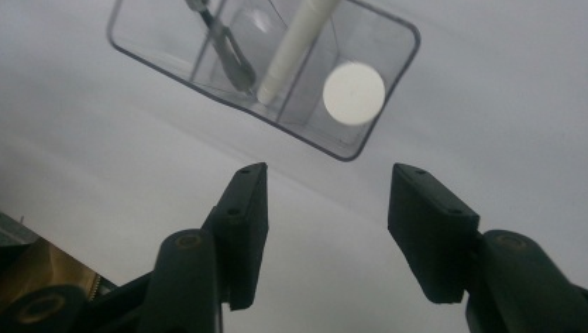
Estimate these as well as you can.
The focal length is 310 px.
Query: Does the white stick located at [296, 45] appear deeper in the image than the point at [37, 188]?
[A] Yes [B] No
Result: [B] No
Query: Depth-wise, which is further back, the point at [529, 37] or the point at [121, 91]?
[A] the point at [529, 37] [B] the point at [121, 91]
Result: [B] the point at [121, 91]
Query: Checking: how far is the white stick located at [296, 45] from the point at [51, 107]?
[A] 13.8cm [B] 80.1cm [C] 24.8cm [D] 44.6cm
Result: [C] 24.8cm
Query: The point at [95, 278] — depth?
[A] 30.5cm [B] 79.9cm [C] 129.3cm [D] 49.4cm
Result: [A] 30.5cm
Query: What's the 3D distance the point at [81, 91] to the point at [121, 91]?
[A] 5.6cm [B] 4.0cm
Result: [B] 4.0cm
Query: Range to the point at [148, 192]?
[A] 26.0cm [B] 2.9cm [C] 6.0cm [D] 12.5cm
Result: [A] 26.0cm
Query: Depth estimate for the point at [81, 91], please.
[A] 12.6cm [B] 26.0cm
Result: [B] 26.0cm
